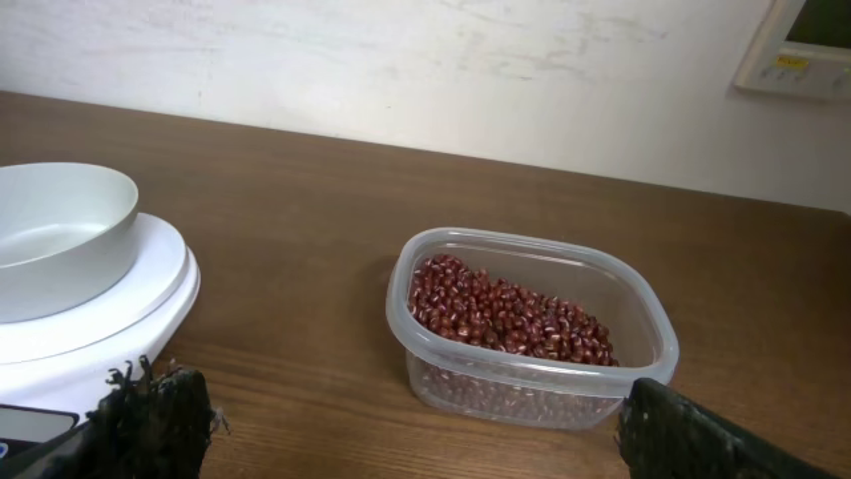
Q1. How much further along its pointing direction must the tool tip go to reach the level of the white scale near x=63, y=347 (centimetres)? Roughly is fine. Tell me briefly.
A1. 12 cm or so.

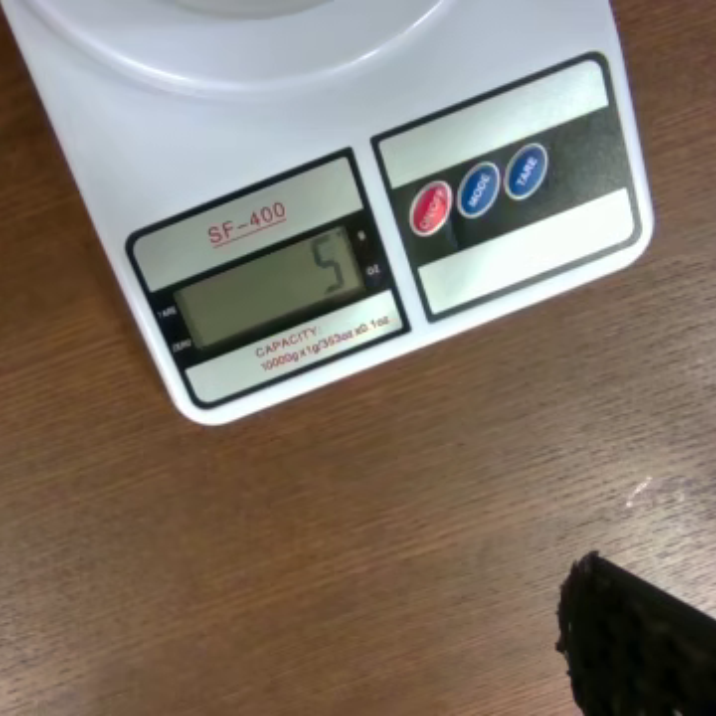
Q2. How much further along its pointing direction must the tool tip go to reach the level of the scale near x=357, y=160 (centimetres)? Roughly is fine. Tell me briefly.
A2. 11 cm or so.

